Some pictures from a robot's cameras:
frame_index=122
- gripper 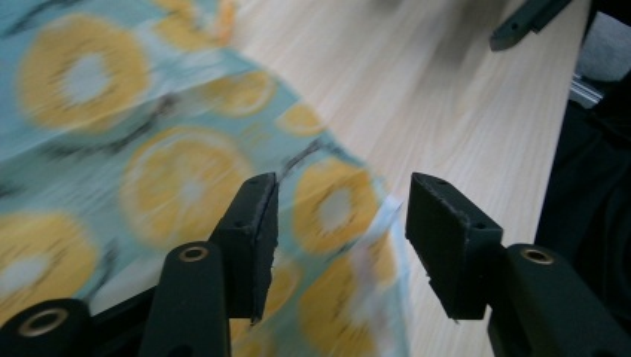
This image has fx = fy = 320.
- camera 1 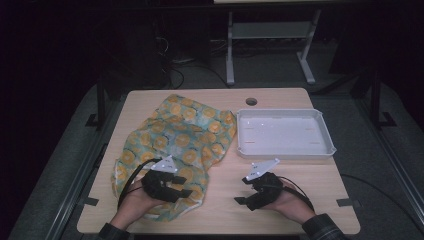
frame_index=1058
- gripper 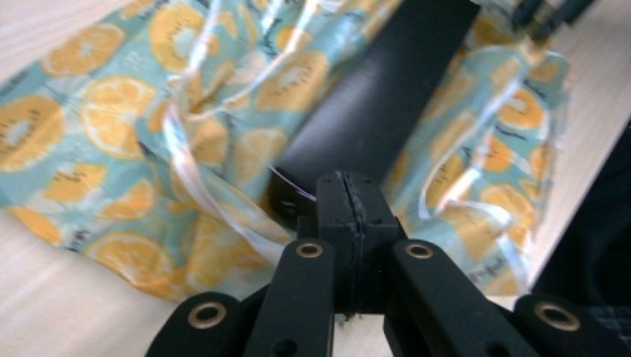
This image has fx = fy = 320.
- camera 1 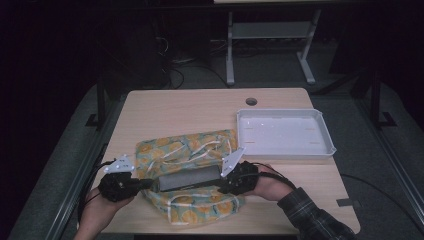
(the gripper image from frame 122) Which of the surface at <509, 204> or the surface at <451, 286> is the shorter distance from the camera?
The surface at <451, 286>, it seems.

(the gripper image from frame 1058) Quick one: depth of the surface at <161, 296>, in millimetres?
Estimated at 164 millimeters.

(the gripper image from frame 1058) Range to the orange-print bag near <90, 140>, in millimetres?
Maybe 188 millimeters.

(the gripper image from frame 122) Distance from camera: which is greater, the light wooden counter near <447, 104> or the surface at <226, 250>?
The light wooden counter near <447, 104> is deeper.

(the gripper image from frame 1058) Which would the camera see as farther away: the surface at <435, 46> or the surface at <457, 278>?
The surface at <435, 46> sits farther back.

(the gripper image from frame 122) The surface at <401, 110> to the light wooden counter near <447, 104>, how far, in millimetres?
~35 millimeters

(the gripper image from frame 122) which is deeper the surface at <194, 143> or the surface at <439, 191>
The farther one is the surface at <194, 143>.

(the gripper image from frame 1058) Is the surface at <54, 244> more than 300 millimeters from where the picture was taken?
No

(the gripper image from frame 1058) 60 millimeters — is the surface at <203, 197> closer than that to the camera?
No

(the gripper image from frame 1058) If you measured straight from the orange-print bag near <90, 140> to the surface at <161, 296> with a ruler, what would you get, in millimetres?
About 101 millimeters apart.

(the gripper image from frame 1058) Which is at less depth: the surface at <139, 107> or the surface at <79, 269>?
Should be the surface at <79, 269>.

